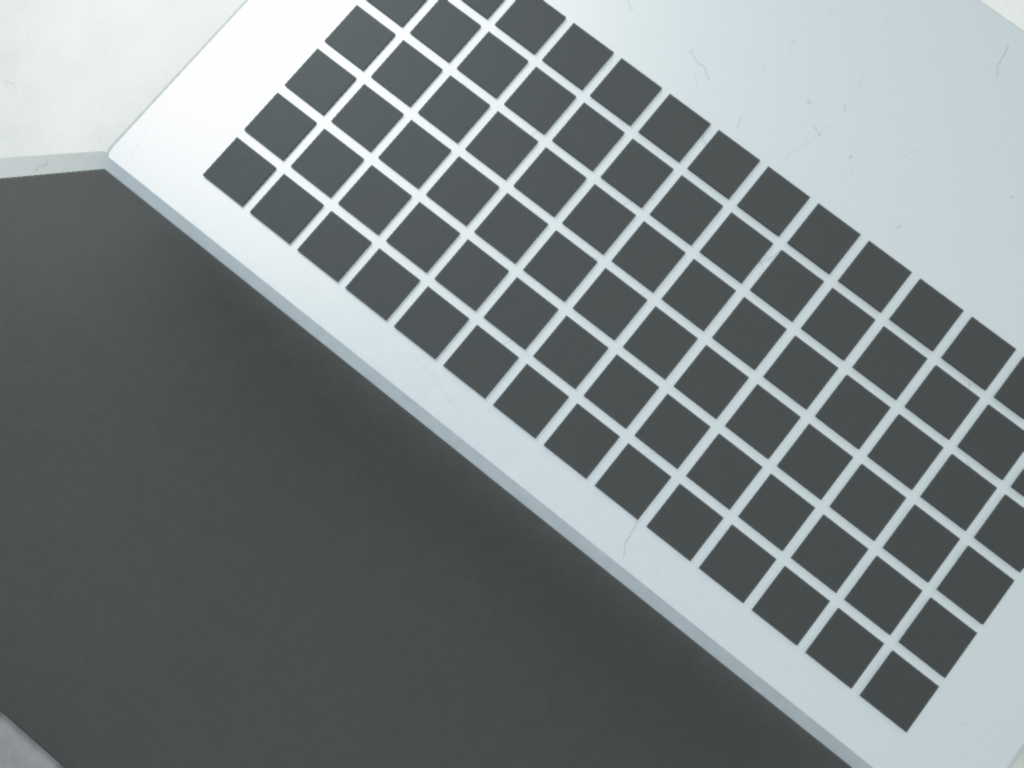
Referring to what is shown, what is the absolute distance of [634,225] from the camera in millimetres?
385

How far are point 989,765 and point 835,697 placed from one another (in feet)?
0.15

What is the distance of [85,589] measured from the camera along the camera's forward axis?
229mm

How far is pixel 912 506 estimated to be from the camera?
368 mm

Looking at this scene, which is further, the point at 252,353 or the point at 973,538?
the point at 973,538

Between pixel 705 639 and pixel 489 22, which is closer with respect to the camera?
pixel 705 639

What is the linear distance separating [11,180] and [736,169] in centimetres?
20.9

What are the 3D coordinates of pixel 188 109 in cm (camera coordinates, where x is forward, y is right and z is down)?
(39.1, -10.0, -8.5)

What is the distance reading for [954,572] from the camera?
0.36m

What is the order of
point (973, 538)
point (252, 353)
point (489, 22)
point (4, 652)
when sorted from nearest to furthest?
point (4, 652) → point (252, 353) → point (973, 538) → point (489, 22)

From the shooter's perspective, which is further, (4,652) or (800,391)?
(800,391)

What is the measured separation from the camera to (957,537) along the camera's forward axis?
1.199 feet

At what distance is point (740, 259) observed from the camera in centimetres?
38.2

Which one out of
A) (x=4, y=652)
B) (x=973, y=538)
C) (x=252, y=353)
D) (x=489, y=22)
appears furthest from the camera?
(x=489, y=22)

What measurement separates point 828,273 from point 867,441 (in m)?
0.05

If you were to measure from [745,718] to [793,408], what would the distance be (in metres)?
0.09

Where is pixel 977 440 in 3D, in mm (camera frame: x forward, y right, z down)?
(371, 137, 17)

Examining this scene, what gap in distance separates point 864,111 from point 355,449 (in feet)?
0.63

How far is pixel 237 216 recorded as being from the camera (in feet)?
1.26

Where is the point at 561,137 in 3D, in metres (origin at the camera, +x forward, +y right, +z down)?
(0.389, 0.015, -0.076)

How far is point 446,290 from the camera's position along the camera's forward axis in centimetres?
38.0

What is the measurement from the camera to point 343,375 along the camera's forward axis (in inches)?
14.12

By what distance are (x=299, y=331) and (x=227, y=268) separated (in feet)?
0.10
